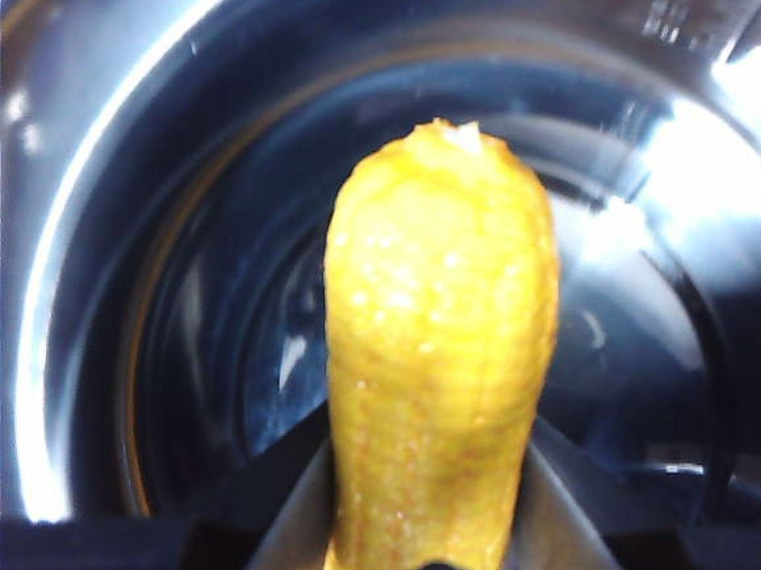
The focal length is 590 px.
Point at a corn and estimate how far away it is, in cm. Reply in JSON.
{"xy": [442, 269], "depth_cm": 7.7}
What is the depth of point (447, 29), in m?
0.130
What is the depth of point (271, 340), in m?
0.175
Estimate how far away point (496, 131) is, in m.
0.153
